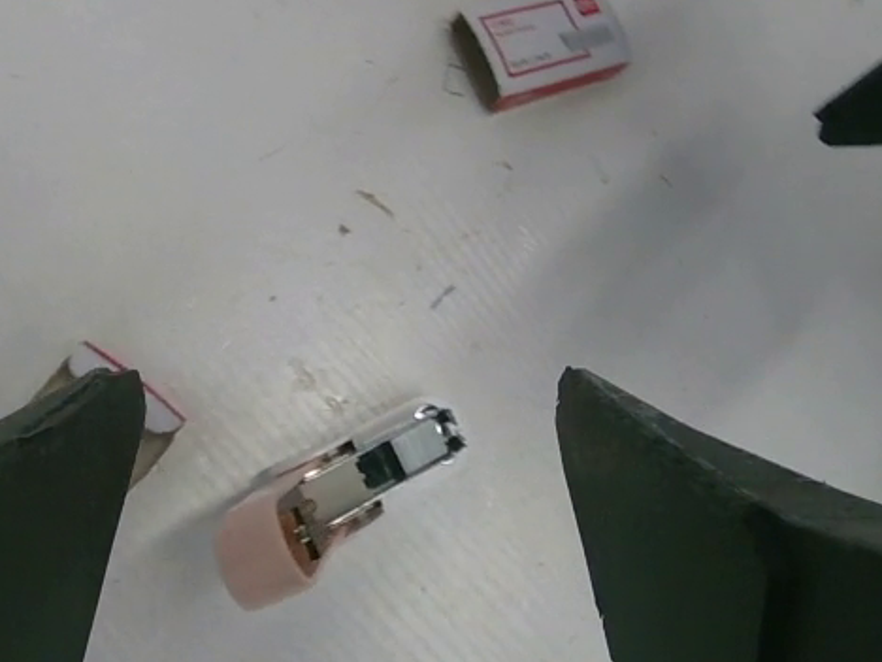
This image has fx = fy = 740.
Along the direction of approach, how far does the red-and-white cardboard box seen at (538,48) lie ahead of the tips? Write numbers in words.
seventeen centimetres
How far must the arm move sideways so the gripper is aligned with the red-and-white cardboard box seen at (538,48)? Write numbers in words.
right by seven centimetres
